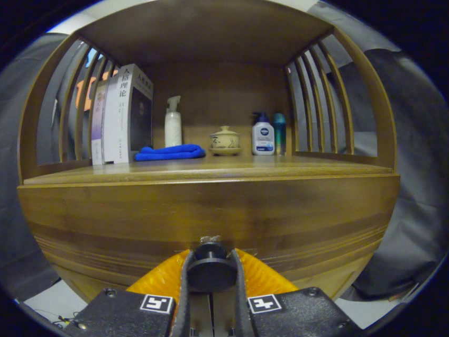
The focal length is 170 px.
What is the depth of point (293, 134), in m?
0.476
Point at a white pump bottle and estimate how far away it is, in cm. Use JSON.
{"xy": [174, 123], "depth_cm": 44.4}
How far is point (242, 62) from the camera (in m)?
0.428
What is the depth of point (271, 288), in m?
0.079
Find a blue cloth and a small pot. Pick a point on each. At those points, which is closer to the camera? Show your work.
Blue cloth: pixel (188, 151), depth ~ 39.2 cm
Small pot: pixel (225, 137), depth ~ 44.0 cm
Compare the depths: 39.2 < 44.0
Closer: blue cloth
